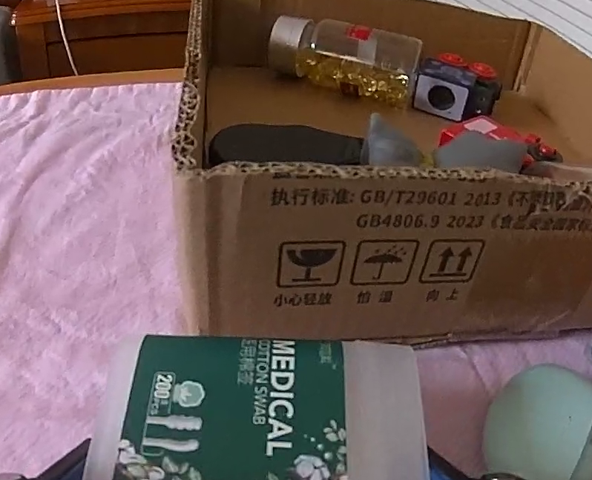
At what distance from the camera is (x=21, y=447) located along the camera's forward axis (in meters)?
0.15

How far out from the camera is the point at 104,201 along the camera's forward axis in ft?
0.84

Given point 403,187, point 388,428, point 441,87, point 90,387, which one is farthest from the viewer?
point 441,87

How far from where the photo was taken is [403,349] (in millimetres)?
139

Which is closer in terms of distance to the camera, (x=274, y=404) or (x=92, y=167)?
(x=274, y=404)

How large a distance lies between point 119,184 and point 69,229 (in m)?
0.04

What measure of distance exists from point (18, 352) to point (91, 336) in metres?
0.03

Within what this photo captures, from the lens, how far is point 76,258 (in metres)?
0.22

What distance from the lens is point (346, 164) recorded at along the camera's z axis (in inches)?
9.67

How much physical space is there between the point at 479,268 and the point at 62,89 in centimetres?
30.6

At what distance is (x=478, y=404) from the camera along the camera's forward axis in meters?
0.18

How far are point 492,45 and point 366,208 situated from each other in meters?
0.29

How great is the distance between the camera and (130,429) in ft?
0.38

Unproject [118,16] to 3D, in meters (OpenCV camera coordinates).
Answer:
(-0.260, -0.348, 0.763)

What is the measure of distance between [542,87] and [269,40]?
0.651ft

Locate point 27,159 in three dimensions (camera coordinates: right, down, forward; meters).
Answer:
(-0.147, -0.049, 0.280)

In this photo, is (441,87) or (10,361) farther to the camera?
(441,87)

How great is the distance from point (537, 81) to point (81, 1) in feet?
2.21

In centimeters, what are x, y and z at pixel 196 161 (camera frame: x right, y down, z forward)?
(-2.8, -2.2, 15.4)

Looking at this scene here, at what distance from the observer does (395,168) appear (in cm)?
15.4

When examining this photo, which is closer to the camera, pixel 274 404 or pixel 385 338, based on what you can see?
pixel 274 404

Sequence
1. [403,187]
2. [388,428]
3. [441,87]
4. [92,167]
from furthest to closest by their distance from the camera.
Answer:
[441,87], [92,167], [403,187], [388,428]

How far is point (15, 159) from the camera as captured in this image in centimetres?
28.1
